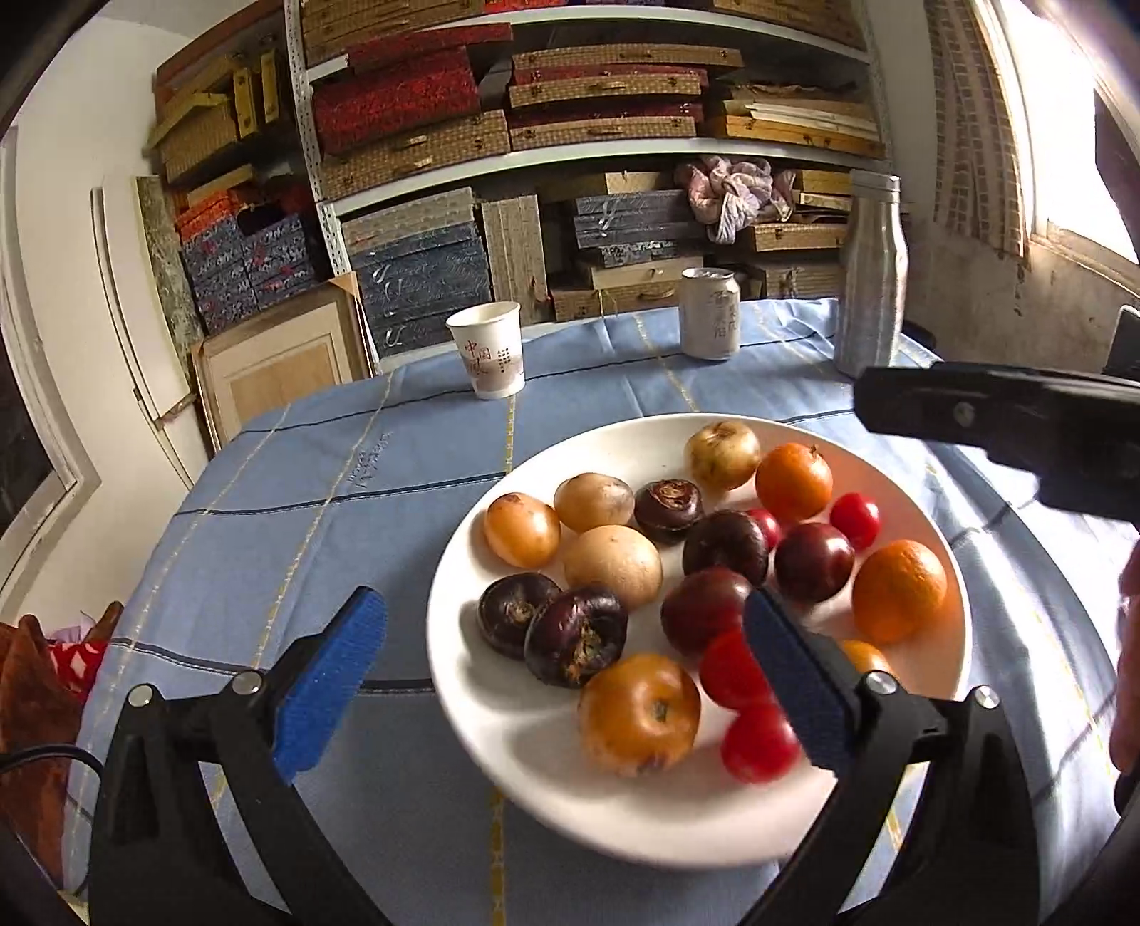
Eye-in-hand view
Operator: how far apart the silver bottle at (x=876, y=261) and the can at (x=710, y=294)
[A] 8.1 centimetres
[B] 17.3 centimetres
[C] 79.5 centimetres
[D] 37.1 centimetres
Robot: [B]
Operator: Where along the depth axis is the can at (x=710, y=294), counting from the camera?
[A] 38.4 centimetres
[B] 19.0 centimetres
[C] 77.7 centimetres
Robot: [A]
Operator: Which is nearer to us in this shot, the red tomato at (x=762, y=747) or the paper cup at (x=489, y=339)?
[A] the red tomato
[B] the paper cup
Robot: [A]
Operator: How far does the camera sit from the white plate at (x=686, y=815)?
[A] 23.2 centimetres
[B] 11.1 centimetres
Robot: [B]
